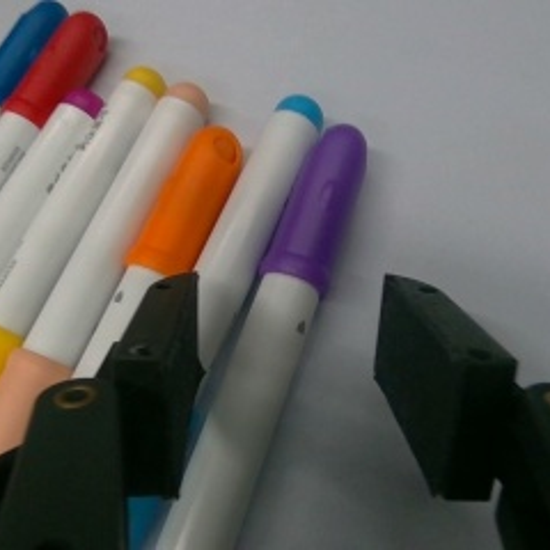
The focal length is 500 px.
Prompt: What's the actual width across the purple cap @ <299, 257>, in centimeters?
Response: 1.5 cm

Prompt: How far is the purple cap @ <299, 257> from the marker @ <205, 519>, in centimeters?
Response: 5.9 cm

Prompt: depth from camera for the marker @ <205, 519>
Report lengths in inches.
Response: 3.9 in

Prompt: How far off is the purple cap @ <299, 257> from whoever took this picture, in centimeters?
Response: 11.6 cm

